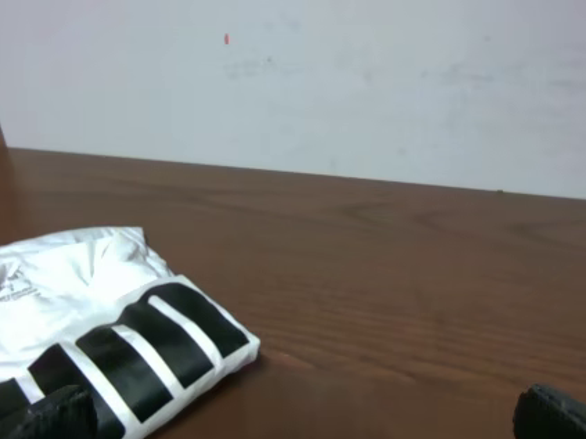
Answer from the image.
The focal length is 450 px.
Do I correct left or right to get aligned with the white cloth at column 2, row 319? Left.
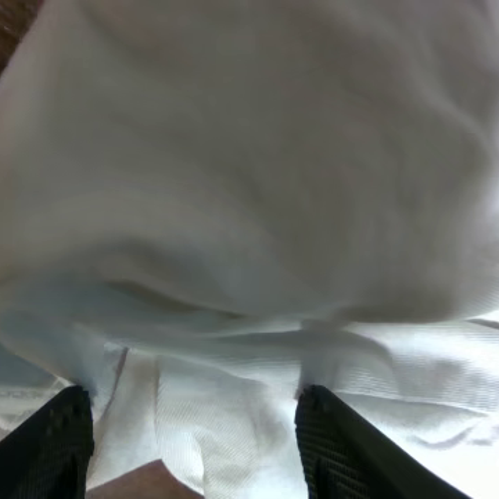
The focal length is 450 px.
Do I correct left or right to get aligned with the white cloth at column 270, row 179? Right.
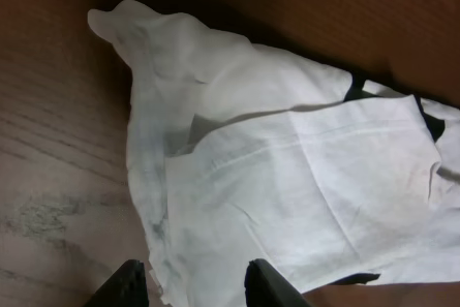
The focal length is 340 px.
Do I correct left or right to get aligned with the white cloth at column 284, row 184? Right.
